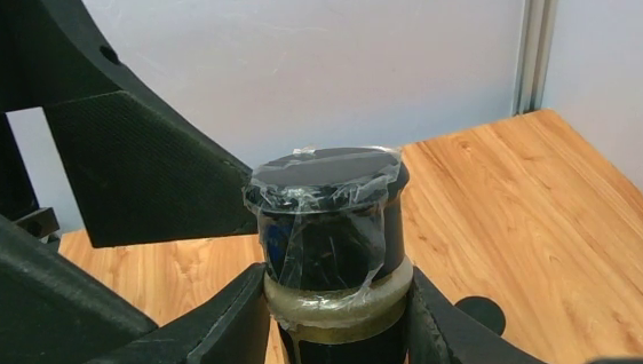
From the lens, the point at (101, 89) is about 16.0 cm away.
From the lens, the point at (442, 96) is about 71.6 cm away.
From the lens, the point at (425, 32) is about 65.4 cm away.
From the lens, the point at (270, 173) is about 12.1 cm away.
